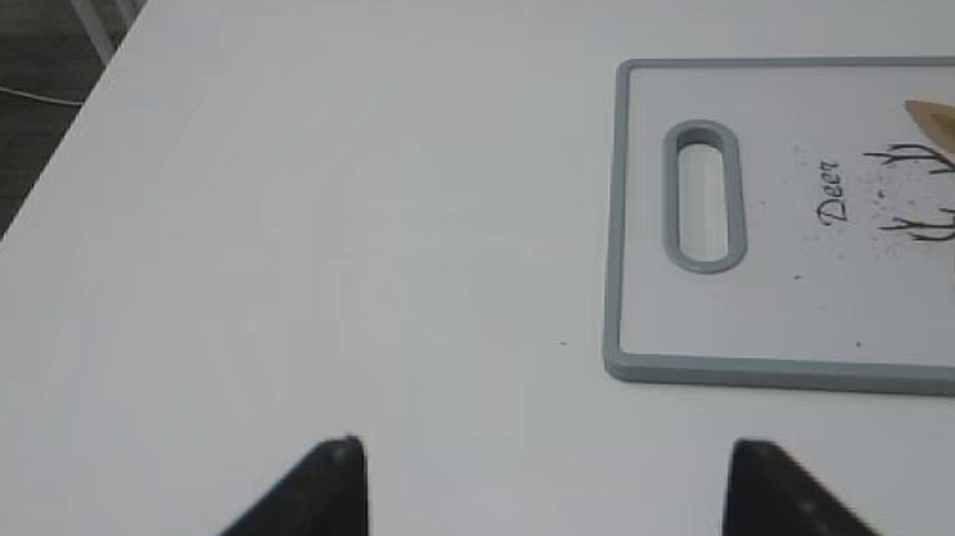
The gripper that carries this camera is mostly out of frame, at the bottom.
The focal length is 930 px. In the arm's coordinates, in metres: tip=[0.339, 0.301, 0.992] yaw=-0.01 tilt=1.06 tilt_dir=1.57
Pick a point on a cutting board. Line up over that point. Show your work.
Cutting board: at (751, 328)
Going straight down, the gripper lands: below the picture
Offset right in the picture ≈ 0.093 m
Offset up in the picture ≈ 0.198 m
Picture right, in the arm's axes = (cos(yaw), sin(yaw)) = (cos(-0.01), sin(-0.01)) = (1.000, -0.010)
Picture up, in the arm's axes = (-sin(yaw), cos(yaw)) = (0.010, 1.000)
Move = offset right × picture right + offset up × picture up = 0.093 × (1.000, -0.010) + 0.198 × (0.010, 1.000) = (0.095, 0.197) m
New position = tip + move = (0.339, 0.301) + (0.095, 0.197) = (0.434, 0.498) m
Distance to move = √(0.095² + 0.197²) = 0.219 m
Lined up to begin with (within 0.02 m)? 0.219 ≥ 0.02, so no
